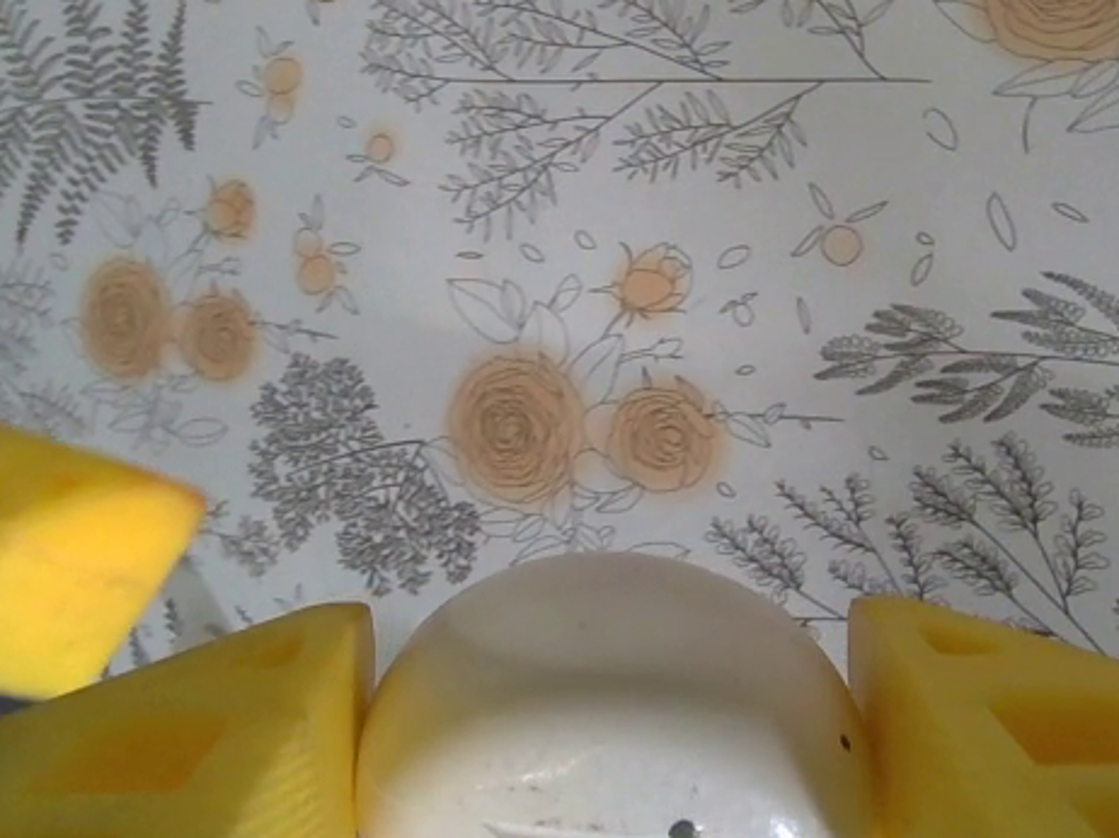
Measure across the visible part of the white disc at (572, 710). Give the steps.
Real size ≈ 4.3 cm
Edges: (374, 710), (856, 710)
Size in pixels = 856 - 374 = 482 px
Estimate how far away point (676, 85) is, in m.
0.24
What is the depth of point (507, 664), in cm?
8.0
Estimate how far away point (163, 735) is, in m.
0.07
